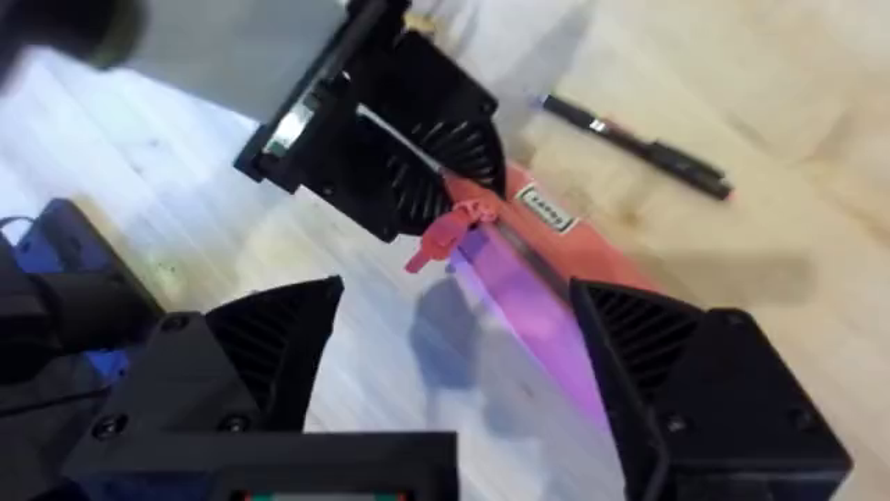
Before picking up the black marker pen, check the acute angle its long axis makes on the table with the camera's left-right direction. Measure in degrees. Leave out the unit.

30

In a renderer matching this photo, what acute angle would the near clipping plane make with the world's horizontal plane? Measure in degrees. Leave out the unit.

14

